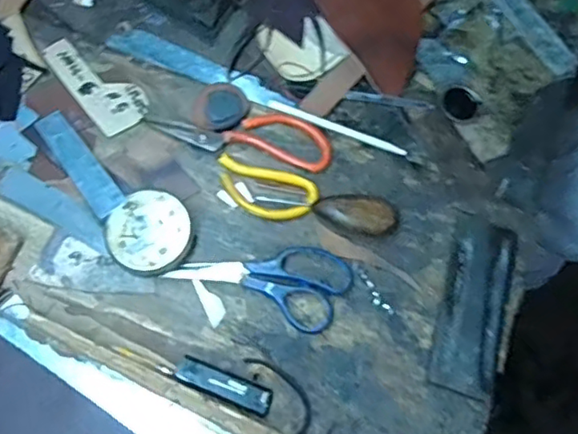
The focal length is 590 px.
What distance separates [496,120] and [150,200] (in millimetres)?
357

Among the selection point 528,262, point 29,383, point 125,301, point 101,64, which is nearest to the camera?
point 29,383

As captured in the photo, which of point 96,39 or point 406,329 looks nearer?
point 406,329

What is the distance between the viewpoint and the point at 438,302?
53.6 cm

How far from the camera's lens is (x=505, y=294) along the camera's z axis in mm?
542

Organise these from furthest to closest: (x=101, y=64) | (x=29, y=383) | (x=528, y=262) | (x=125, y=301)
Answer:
(x=528, y=262) → (x=101, y=64) → (x=125, y=301) → (x=29, y=383)

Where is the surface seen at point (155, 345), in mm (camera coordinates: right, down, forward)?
(-117, 111, 516)

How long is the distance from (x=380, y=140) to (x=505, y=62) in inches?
6.72

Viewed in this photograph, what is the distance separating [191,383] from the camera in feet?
1.634

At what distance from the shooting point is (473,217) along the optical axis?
54.9 cm

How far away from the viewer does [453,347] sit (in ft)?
1.699

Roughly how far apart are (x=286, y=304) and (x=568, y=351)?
112.8 centimetres

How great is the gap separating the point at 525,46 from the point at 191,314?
1.474 feet

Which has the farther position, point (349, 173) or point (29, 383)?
point (349, 173)

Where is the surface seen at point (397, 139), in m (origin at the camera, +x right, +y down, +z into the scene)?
(0.109, -0.080, 0.603)

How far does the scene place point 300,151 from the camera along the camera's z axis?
56.6cm

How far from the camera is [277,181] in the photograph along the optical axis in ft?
1.827

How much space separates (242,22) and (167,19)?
0.271 feet

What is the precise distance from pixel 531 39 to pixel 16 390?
606mm

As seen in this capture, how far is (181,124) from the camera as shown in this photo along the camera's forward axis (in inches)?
22.14

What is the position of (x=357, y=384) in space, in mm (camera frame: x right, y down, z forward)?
(56, 140, 515)

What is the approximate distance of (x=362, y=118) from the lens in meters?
0.604

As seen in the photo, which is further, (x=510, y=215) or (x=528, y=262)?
(x=528, y=262)
